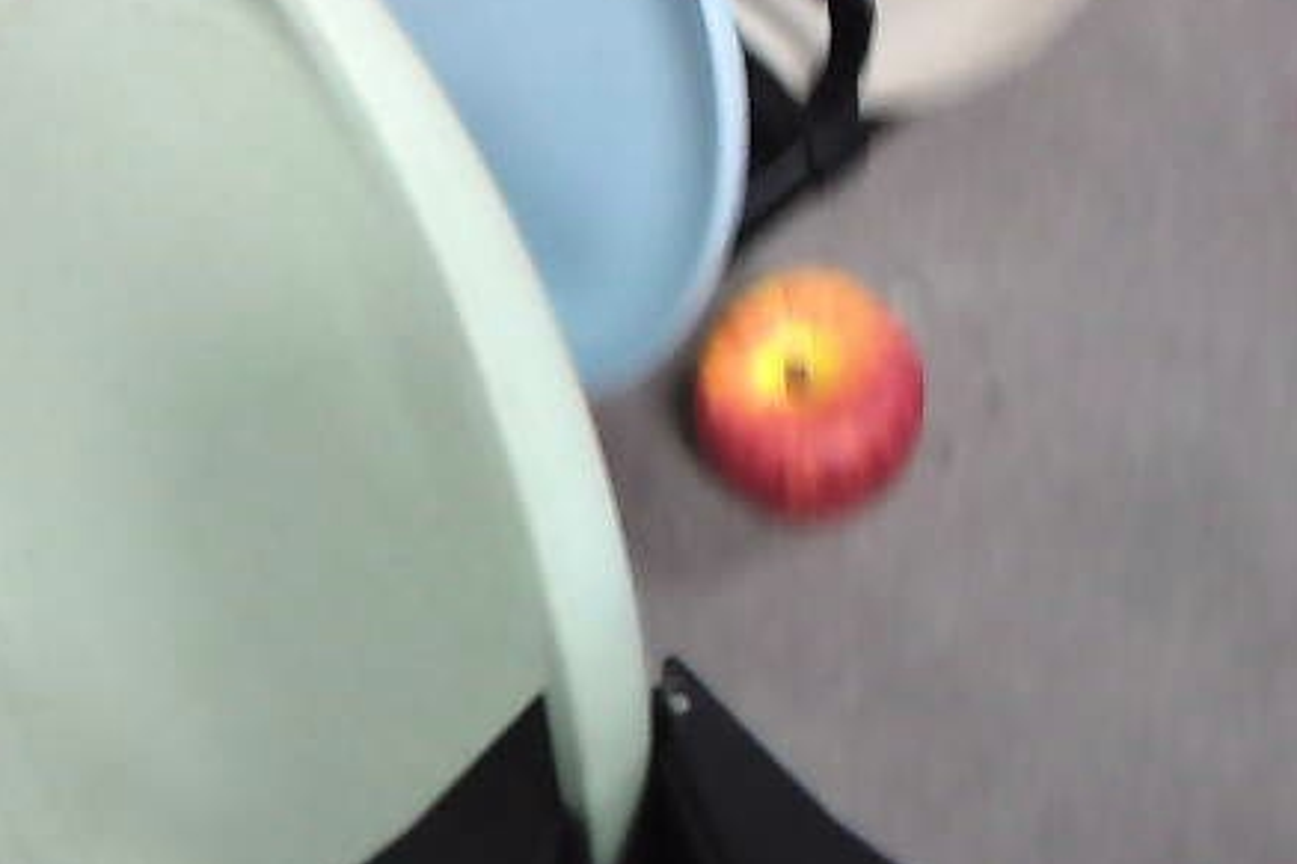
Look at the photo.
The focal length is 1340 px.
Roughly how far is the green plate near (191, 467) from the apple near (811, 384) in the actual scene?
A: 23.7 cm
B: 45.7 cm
A
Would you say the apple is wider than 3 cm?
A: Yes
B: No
A
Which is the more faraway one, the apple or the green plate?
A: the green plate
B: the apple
B
